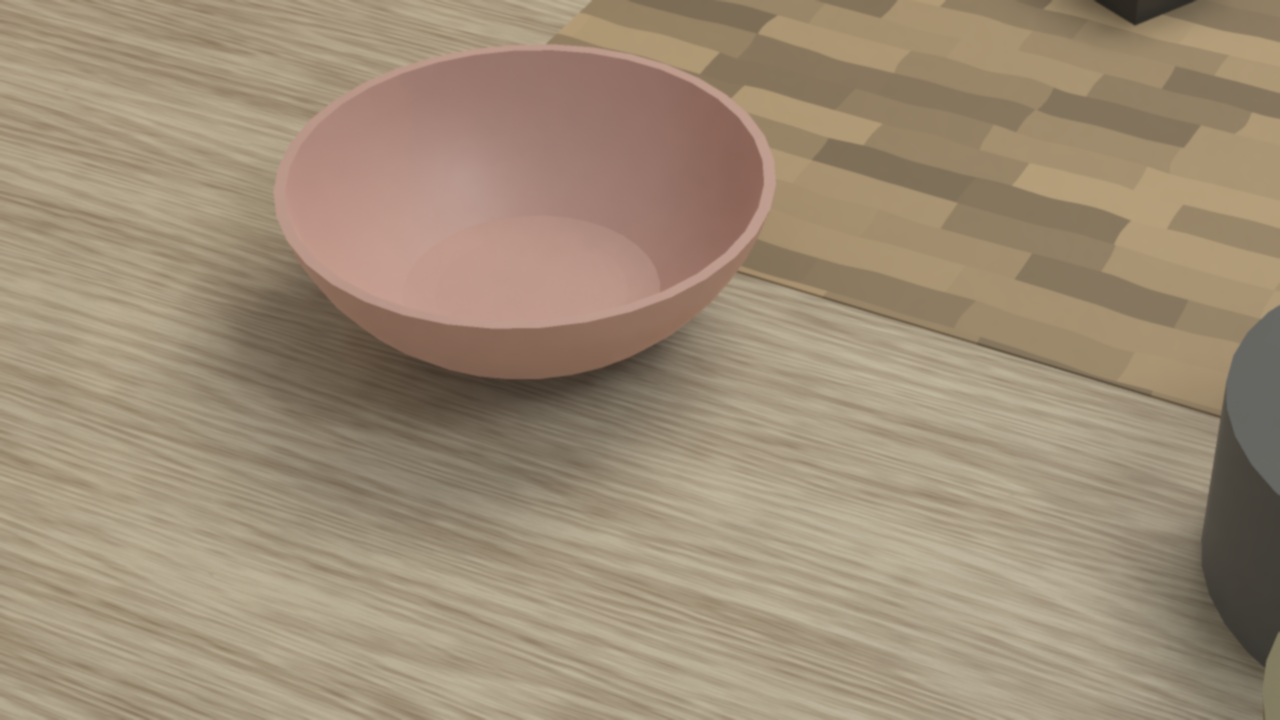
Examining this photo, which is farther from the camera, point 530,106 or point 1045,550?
point 530,106

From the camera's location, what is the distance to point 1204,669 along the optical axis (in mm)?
581

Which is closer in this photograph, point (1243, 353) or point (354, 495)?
point (1243, 353)

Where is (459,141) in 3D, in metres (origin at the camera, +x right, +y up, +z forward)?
(-0.050, 0.061, 0.715)

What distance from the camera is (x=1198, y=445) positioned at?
64.2 centimetres

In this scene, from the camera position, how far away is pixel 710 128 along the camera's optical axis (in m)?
0.70

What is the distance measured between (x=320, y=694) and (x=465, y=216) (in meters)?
0.18

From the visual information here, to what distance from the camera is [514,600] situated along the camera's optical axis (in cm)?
60.2

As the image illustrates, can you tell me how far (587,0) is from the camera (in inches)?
32.15

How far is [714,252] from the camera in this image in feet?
2.23

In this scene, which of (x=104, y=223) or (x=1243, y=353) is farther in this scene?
(x=104, y=223)

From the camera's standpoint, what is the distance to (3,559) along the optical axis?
616 mm

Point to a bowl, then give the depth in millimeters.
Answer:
(525, 206), 716 millimeters

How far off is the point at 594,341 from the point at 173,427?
0.372 ft

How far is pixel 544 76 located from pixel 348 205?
0.07m

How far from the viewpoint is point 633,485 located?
633 millimetres

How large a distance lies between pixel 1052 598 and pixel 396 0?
32.6cm

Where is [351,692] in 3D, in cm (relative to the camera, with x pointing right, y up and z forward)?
(-6.5, -7.5, 58.0)
